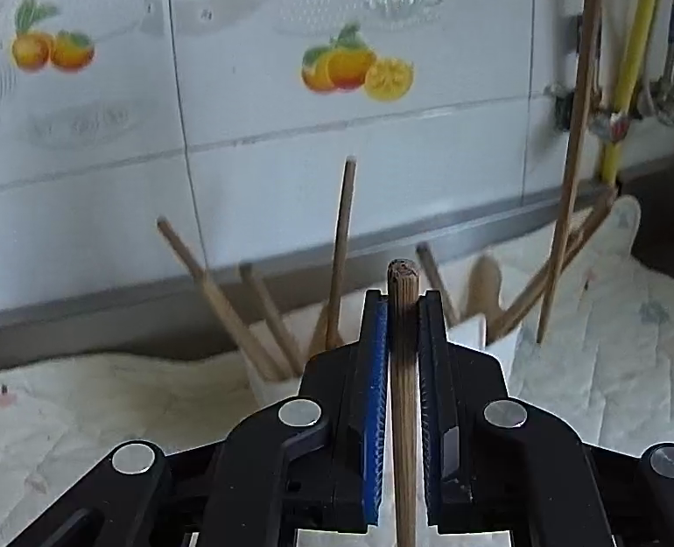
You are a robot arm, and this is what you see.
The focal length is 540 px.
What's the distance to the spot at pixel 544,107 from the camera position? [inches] around 19.8 in
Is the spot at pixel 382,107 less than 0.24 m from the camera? no
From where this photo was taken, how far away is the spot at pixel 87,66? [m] around 0.346 m
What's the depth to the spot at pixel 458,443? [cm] around 7.8 cm
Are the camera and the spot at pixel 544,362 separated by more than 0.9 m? no
